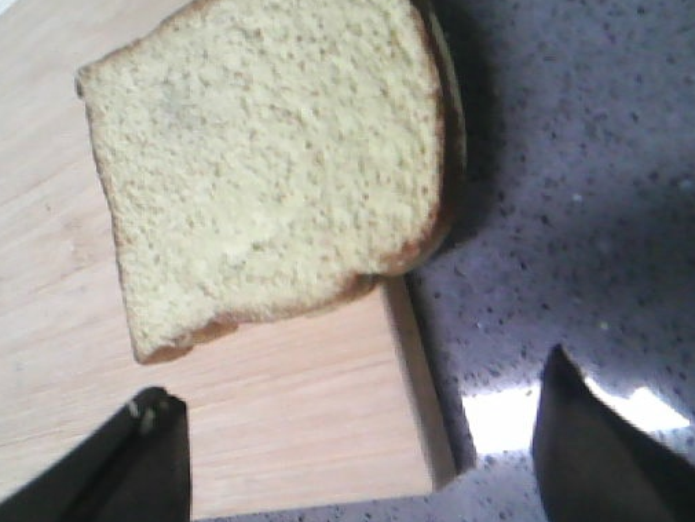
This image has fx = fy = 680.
what depth is point (237, 343) at
I need it in millimeters. -> Roughly 250 mm.
Does the gap between the lens and point (677, 422) exceed 410 mm? -> No.
What's the range from the camera to point (365, 258), in millimeters? -> Roughly 198 mm.
How far off is point (480, 397) from whoever took this picture, in millimeters? -> Roughly 216 mm.
Point (0, 311) is how far from the camera, in millimeters? -> Roughly 328 mm.
Between point (480, 397) and point (365, 258), how far is it, in millimeters? -> Roughly 60 mm.
How far does point (160, 193) lie from the point of view of this shot, in millimeters? -> Roughly 245 mm.
